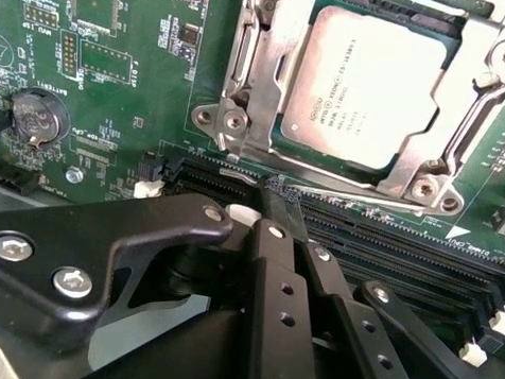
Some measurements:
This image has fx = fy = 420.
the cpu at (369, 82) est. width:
1.7 inches
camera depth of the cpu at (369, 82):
5.0 inches
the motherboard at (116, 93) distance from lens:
6.2 inches
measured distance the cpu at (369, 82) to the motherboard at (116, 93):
3.6 inches
